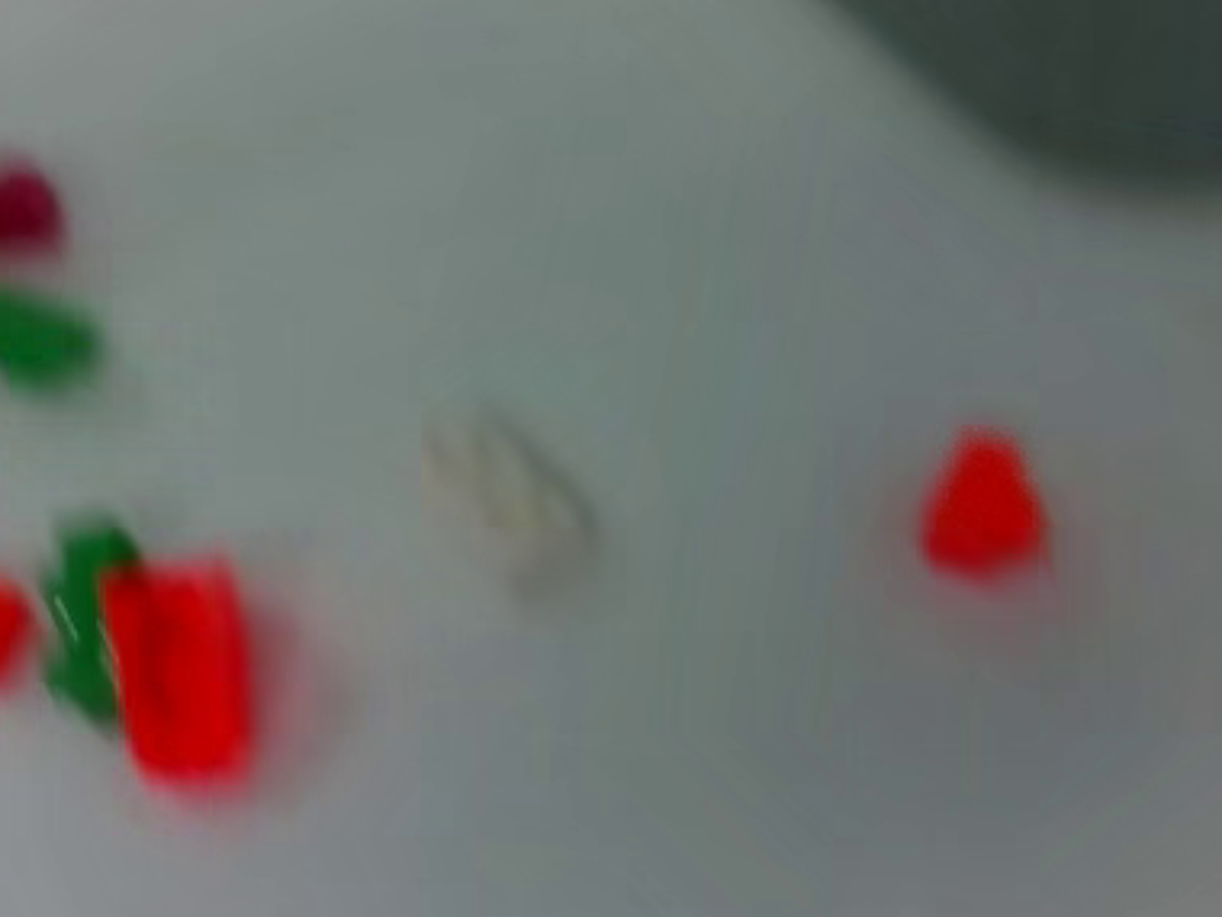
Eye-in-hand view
Is the bright red block @ (982, 522)'s pixel x-coordinate greater than half the image width?
a. no
b. yes
b
Which side edge of the image, right or left, would the bright red block @ (982, 522) reach first if pushed sideways along the shortest route out?
a. right
b. left
a
